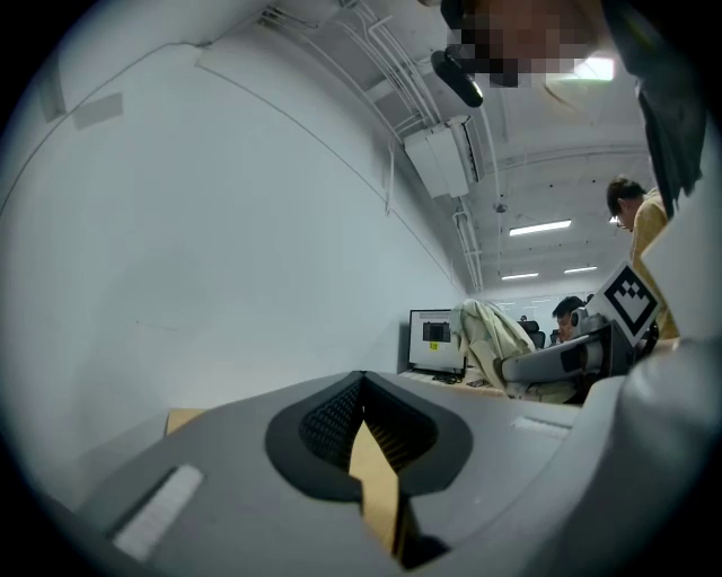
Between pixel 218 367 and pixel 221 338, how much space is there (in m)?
0.099

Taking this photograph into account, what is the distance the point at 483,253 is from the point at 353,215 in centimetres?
502.3

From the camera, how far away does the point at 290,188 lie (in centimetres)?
69.8

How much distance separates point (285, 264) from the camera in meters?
0.667

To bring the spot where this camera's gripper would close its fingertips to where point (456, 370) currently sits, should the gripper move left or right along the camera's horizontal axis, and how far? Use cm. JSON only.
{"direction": "right", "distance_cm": 64.0}

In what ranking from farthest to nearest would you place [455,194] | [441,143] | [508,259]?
1. [508,259]
2. [455,194]
3. [441,143]

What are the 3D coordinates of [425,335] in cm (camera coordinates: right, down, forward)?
(47.8, 34.7, 117.4)

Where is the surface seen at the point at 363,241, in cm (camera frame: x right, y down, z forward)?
(2.2, -30.4, 109.1)

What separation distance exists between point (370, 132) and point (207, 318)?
1.979 metres

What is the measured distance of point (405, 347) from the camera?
4.626 feet

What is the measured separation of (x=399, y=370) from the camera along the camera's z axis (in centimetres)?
130.4

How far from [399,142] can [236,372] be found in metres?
2.368

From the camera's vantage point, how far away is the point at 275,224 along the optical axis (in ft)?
2.103

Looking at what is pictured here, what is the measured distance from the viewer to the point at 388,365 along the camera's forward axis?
1181mm

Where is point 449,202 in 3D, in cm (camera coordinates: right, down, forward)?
(164.9, -159.1, 274.7)

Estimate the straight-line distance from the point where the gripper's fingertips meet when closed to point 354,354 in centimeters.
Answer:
87.5

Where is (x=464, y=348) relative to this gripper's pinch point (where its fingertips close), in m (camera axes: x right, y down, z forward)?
(0.131, 0.029, 0.091)

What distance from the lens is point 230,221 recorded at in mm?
500

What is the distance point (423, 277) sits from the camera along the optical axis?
1.914 metres

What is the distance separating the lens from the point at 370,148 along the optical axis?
130.6 cm

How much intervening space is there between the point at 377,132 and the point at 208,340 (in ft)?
7.308

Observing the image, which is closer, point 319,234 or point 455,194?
point 319,234

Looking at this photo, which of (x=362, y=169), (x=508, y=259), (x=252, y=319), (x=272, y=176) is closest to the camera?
(x=252, y=319)

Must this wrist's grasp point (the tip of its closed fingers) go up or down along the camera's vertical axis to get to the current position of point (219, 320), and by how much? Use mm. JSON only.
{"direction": "down", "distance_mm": 53}

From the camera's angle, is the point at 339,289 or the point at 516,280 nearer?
the point at 339,289

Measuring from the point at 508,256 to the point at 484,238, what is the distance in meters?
1.323
